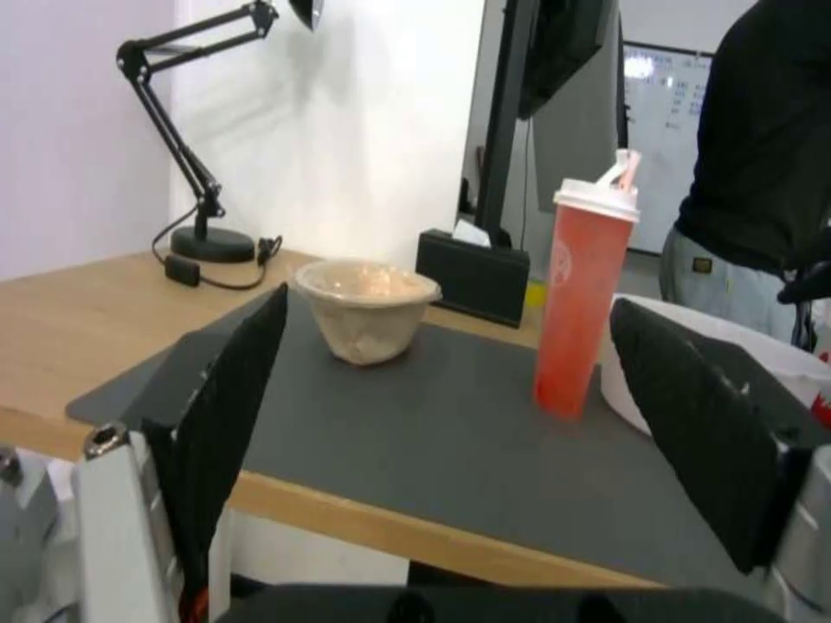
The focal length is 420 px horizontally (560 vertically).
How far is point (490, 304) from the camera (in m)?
0.754
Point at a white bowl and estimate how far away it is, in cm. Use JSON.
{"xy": [368, 304], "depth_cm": 42.3}
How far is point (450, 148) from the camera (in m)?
0.902
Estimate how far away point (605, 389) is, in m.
0.516
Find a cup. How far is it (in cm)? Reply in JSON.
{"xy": [598, 215], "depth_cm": 40.6}
